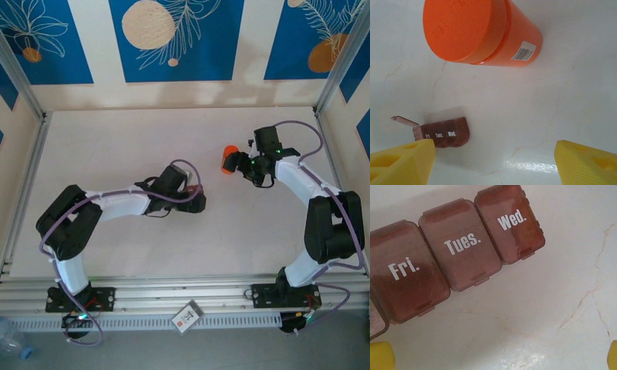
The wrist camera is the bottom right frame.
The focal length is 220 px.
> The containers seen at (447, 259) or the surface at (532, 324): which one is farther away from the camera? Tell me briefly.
The surface at (532, 324).
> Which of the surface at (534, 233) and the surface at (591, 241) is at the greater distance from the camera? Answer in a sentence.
It would be the surface at (591, 241).
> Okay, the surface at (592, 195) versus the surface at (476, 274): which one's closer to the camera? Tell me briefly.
the surface at (476, 274)
